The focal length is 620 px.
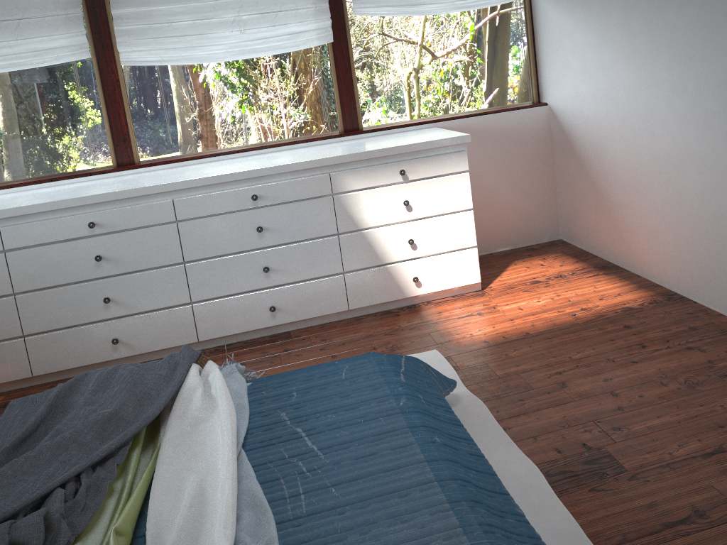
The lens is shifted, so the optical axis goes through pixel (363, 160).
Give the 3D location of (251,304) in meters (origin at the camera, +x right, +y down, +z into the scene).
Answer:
(-0.57, 0.73, 3.15)

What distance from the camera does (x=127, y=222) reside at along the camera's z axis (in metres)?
2.97

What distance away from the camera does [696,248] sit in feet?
9.52

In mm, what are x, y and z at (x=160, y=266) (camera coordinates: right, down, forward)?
(-997, 521, 3036)

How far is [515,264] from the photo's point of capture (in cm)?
379

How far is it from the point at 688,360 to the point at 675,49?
1358 millimetres

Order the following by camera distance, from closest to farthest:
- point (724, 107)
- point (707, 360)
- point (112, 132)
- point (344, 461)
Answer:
1. point (344, 461)
2. point (707, 360)
3. point (724, 107)
4. point (112, 132)

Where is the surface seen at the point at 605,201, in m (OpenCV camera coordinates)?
(1.40, 0.24, 3.57)

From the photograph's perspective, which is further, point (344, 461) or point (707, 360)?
point (707, 360)

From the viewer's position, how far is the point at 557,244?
13.3ft

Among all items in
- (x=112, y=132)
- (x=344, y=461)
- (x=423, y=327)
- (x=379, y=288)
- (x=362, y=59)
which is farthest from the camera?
(x=362, y=59)

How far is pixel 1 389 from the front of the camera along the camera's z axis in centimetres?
297

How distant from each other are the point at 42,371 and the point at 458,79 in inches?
112

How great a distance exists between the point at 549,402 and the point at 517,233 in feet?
6.10

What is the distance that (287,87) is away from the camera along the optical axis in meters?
3.77

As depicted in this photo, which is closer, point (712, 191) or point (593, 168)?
point (712, 191)

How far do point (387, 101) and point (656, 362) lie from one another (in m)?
2.13

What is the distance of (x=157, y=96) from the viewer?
361cm

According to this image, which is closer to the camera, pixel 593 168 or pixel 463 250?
pixel 463 250

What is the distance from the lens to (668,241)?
3.09m

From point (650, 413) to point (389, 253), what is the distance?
1469mm

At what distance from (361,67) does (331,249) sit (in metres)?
1.23

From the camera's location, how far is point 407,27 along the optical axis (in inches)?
153
